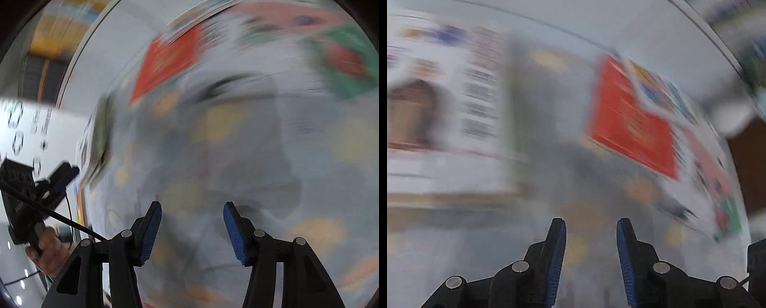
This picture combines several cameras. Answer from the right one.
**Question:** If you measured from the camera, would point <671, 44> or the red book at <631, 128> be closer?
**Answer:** The red book at <631, 128>

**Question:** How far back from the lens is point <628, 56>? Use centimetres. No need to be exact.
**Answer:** 44 centimetres

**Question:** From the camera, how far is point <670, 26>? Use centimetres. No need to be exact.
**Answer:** 37 centimetres

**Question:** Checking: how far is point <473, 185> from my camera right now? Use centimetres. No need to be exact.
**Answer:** 15 centimetres

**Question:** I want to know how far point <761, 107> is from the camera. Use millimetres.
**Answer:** 426 millimetres

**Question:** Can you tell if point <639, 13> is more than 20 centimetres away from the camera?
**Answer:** Yes

